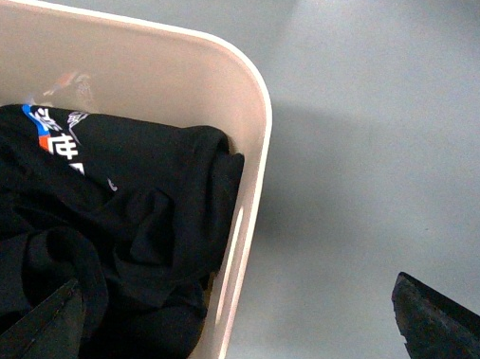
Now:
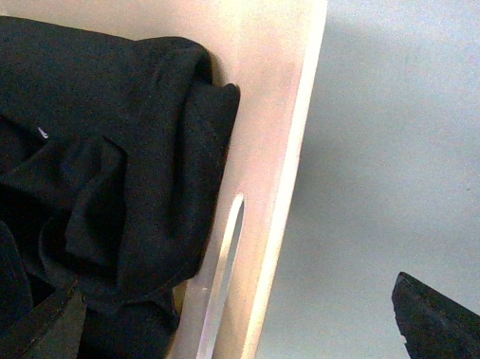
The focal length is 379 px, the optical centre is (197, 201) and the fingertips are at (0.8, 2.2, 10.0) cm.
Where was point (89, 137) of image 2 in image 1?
[146, 189]
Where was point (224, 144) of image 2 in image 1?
[236, 189]
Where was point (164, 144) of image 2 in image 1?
[200, 190]
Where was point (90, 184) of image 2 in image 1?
[148, 218]
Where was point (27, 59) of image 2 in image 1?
[112, 139]
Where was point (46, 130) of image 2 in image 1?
[116, 184]
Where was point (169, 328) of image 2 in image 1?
[200, 317]
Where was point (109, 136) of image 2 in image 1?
[160, 188]
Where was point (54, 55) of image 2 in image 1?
[130, 137]
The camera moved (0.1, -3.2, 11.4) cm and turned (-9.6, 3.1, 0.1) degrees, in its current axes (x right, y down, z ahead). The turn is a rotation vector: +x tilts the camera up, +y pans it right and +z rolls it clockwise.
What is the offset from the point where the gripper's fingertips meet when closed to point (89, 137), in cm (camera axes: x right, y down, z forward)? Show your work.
In image 1: (146, 189)
Lens distortion: small
Corrected for the turn = (146, 189) rotated by (9.6, -3.1, -0.1) degrees = (124, 124)
Parallax in x = 124 - 89 = 35 px
Pixels from centre = 124 - 197 = -73 px
Depth = (focal length × move right - pixels from centre × move ahead) / parallax = (379 × 0.1 - (-73) × 11.4) / 35 = (37.9 - (-832.2)) / 35 = 870.1 / 35 = 24.9 cm
Right of the camera = (x - centre x) × depth / focal length = (89 - 197) × 24.9 / 379 = -7.1 cm
Down from the camera = (y - centre y) × depth / focal length = (137 - 201) × 24.9 / 379 = -4.2 cm
From the fingertips = (right, down, depth) - fingertips = (-7.1, -4.2, 24.9) - (0.8, 2.2, 10.0) = (-7.9, -6.4, 14.9) cm
Would the fingertips close on that exact spot? no
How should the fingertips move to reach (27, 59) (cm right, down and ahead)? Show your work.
In image 1: (112, 139)
Lens distortion: small
Corrected for the turn = (112, 139) rotated by (9.6, -3.1, -0.1) degrees = (86, 70)
Parallax in x = 86 - 27 = 59 px
Pixels from centre = 86 - 197 = -111 px
Depth = (focal length × move right - pixels from centre × move ahead) / parallax = (379 × 0.1 - (-111) × 11.4) / 59 = (37.9 - (-1265.4)) / 59 = 1303.3 / 59 = 22.1 cm
Right of the camera ≈ -10.0 cm
Down from the camera ≈ -8.5 cm
From the fingertips = (right, down, depth) - fingertips = (-10.0, -8.5, 22.1) - (0.8, 2.2, 10.0) = (-10.8, -10.7, 12.1) cm
Would the fingertips close on that exact spot? no
